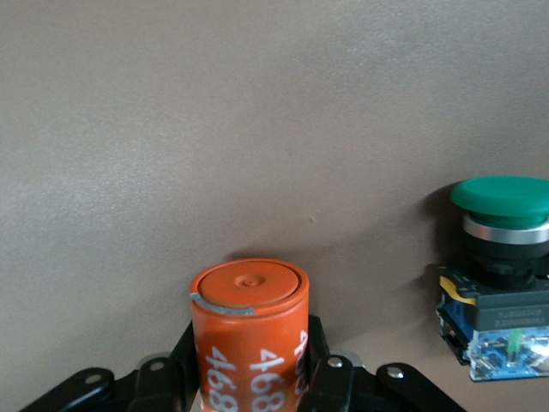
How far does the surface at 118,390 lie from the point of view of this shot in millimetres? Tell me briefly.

The depth is 109 millimeters.

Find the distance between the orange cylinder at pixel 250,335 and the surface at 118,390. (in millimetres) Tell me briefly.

~47 millimeters

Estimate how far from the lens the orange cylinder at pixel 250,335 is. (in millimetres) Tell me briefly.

The depth is 110 millimeters.

